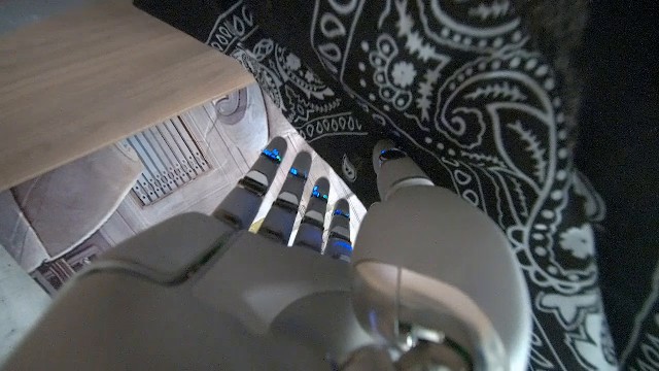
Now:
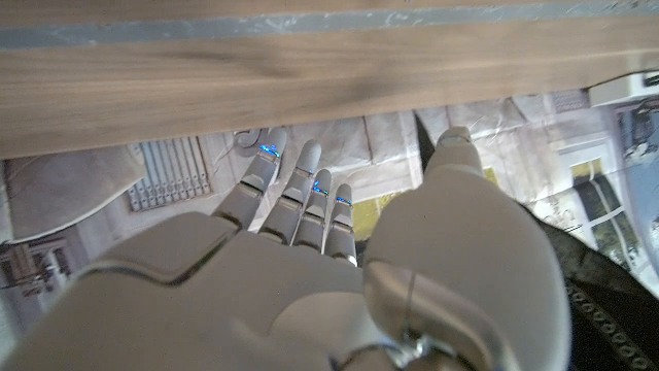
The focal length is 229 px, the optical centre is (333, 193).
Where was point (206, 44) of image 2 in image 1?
out of view
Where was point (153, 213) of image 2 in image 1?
[165, 203]
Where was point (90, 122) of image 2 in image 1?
[71, 122]
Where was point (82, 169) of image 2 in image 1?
[84, 178]
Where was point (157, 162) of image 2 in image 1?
[150, 153]
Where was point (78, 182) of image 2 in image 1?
[85, 192]
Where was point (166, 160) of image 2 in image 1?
[158, 148]
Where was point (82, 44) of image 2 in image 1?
[29, 22]
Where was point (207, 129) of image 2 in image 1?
[186, 103]
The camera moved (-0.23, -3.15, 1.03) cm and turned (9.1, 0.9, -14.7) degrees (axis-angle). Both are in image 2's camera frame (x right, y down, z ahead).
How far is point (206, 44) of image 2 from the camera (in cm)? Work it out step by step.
Match in image 1: out of view, so can't triangulate
Estimated depth ≈ 17.1 cm
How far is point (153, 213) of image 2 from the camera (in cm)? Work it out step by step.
Match in image 1: (165, 203)
Lens distortion: small
Corrected for the turn = (165, 203) rotated by (-9.1, -0.9, 14.7) degrees = (157, 195)
Disparity in y = 195 - 213 = -18 px
Pixels from centre = 195 - 193 = 2 px
Depth = (focal length · move down - pixels from centre · move ahead) / disparity = (229 · (-3.15) - 2 · 1.03) / (-18) = (-721.35 - 2.06) / (-18) = -723.41 / (-18) = 40.2 cm
